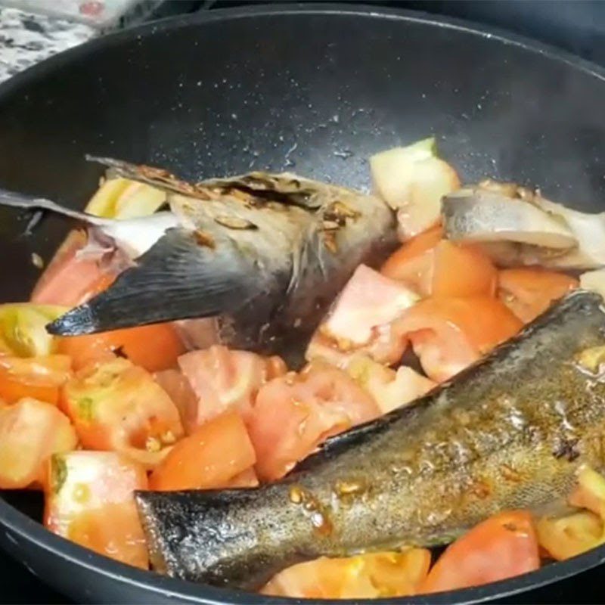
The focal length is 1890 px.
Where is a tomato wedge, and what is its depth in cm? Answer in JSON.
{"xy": [353, 577], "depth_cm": 54.0}
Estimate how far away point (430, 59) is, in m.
0.700
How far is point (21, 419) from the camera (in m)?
0.587
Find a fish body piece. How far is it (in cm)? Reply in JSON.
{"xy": [236, 255], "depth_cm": 60.5}
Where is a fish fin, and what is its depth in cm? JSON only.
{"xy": [168, 287], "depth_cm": 58.0}
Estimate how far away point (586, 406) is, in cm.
56.6
